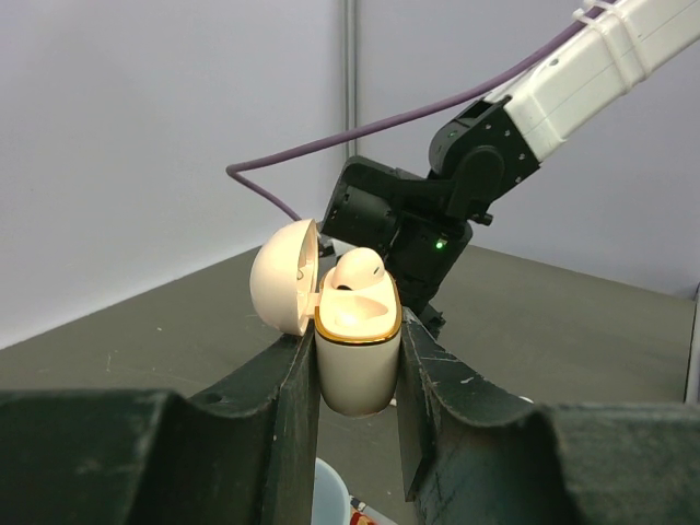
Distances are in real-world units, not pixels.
Q1. What's the length of the vector from point (56,50) to point (385,298)? Round it.
A1. ~0.65 m

Q2. Report the depth value at point (56,50). Round it.
A2. I'd say 0.54 m.

Q3. So is point (177,97) further from the camera than 1 m, would you say? Reply YES or NO.
A3. NO

Q4. How far does the camera sit from point (606,236)? Round it.
A4. Close to 0.76 m.

Q5. Is it point (30,179) or point (585,118) that's farther from the camera?
A5. Point (30,179).

Q6. Judge whether point (385,298) lies more than 0.3 m away from the camera. Reply YES or NO.
A6. NO

Q7. For this image, determine the depth of point (639,233). Round it.
A7. Somewhere near 0.73 m.

